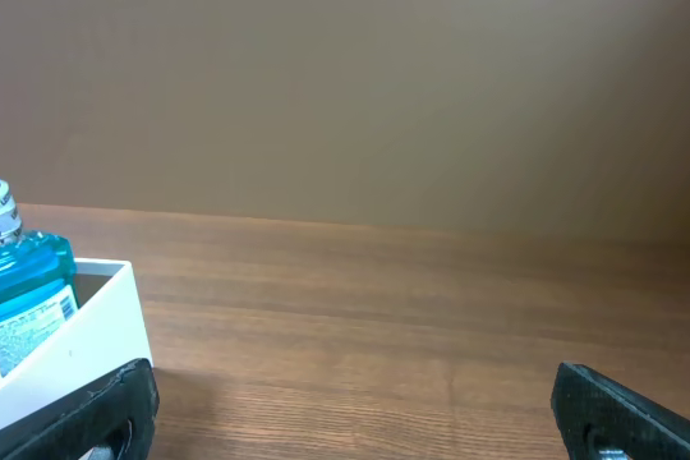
Would the bottle remain out ahead of the end effector after it moves 32 cm forward? Write 1 for yes and 0 for no.
0
Relative to the gripper, is the bottle on the left? Write 1 for yes and 0 for no.
1
